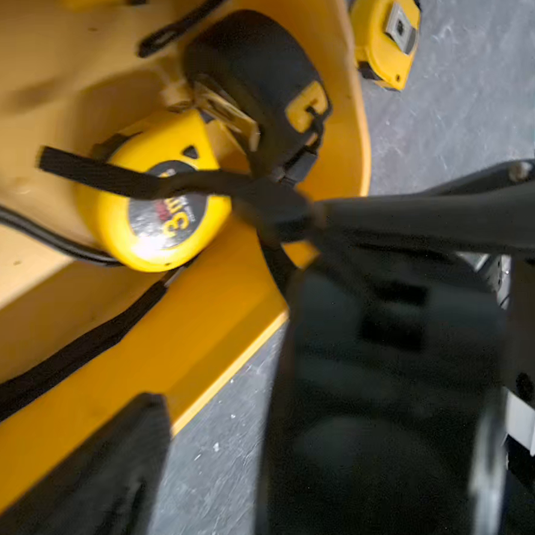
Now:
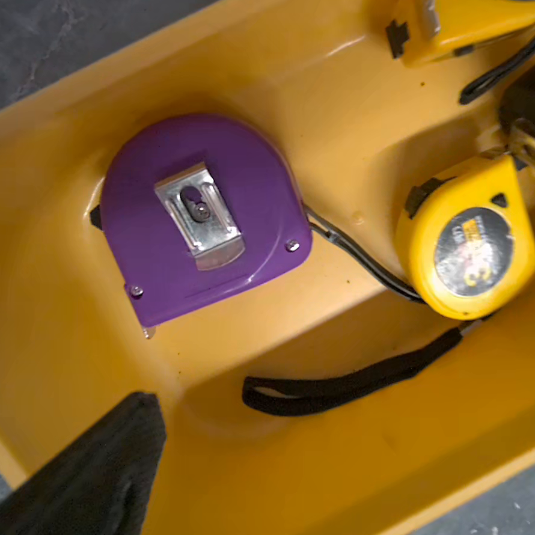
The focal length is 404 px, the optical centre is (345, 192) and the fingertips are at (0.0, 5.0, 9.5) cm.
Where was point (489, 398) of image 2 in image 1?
[197, 333]
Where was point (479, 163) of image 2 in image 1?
[166, 117]
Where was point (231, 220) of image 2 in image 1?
out of view
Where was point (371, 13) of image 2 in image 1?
out of view
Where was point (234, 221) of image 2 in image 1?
out of view
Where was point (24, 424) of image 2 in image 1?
out of view
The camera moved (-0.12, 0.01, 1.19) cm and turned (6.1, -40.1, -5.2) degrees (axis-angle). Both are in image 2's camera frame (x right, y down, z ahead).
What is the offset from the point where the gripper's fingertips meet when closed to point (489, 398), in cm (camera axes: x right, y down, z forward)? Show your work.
Same point in image 1: (197, 333)
Lens distortion: small, but non-square pixels can throw off triangulation
Depth by eye ≈ 16.5 cm
Right of the camera ≈ 5.9 cm
Down from the camera ≈ 7.9 cm
From the fingertips = (right, down, depth) - fingertips = (5.9, 7.9, 16.5) - (0.0, 5.0, 9.5) = (5.9, 2.9, 7.0) cm
Would the fingertips close on that exact spot? no
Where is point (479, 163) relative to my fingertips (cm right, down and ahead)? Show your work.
Same point in image 1: (166, 117)
Lens distortion: small, but non-square pixels can throw off triangulation
Depth by eye ≈ 17.0 cm
Right of the camera = (x - centre x) × depth / focal length = (479 - 345) × 17.0 / 404 = 5.6 cm
Down from the camera = (y - centre y) × depth / focal length = (163 - 192) × 17.0 / 404 = -1.2 cm
From the fingertips = (right, down, depth) - fingertips = (5.6, -1.2, 17.0) - (0.0, 5.0, 9.5) = (5.6, -6.2, 7.5) cm
Would the fingertips close on that exact spot? no
